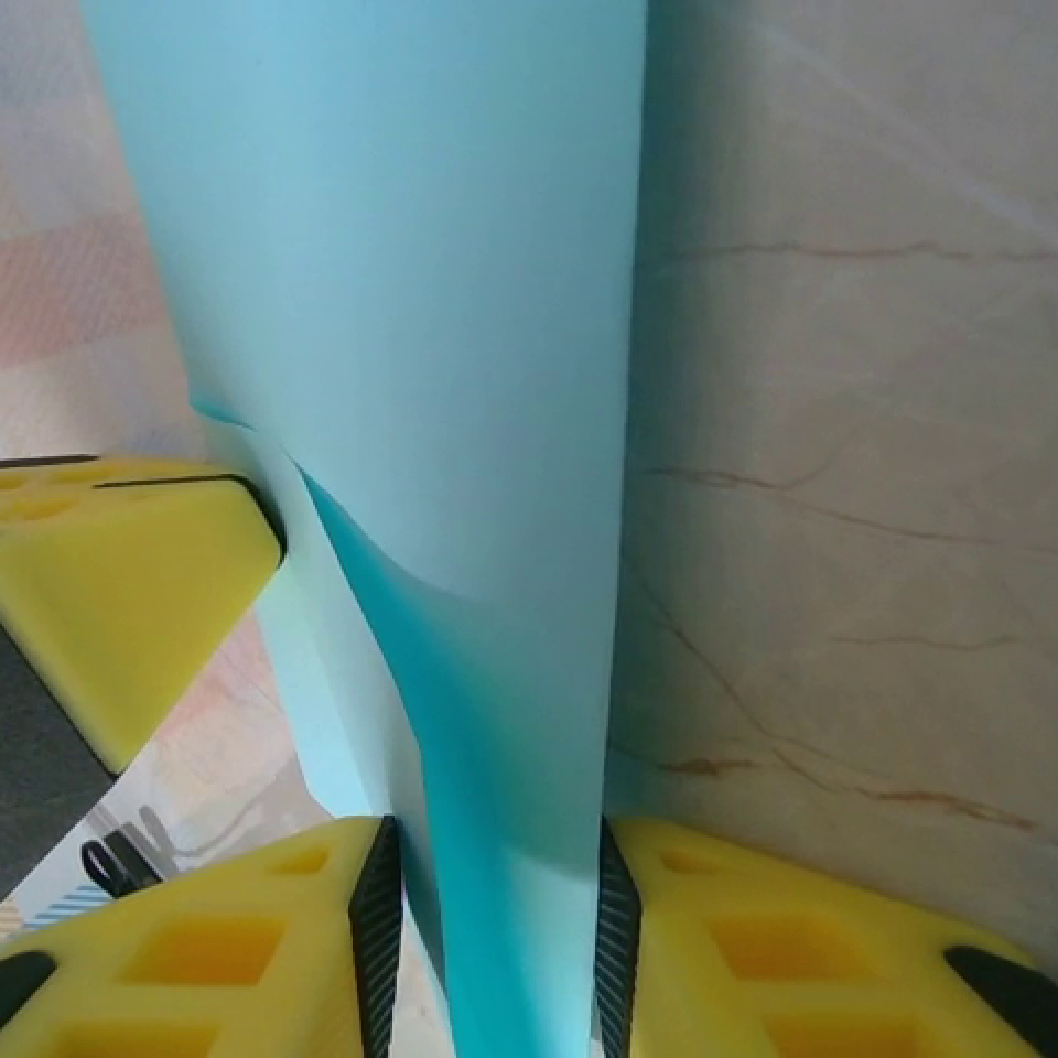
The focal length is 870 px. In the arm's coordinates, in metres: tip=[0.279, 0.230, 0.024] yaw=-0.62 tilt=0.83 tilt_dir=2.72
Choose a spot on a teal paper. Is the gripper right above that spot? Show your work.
Teal paper: pixel (389, 188)
Spot straight below the gripper: (544, 815)
Gap right in the image ~ -0.025 m
Gap up in the image ~ 0.063 m
Image right, in the arm's axes = (cos(yaw), sin(yaw)) = (cos(-0.62), sin(-0.62)) = (0.814, -0.581)
Image up, in the arm's axes = (-sin(yaw), cos(yaw)) = (0.581, 0.814)
Move = gap right * image right + gap up * image up = -0.025 * (0.814, -0.581) + 0.063 * (0.581, 0.814) = (0.016, 0.066) m
New position = tip + move = (0.279, 0.230) + (0.016, 0.066) = (0.295, 0.296) m
Distance to move = sqrt(0.016**2 + 0.066**2) = 0.068 m
Lined up (within 0.02 m)? 0.068 >= 0.02, so no
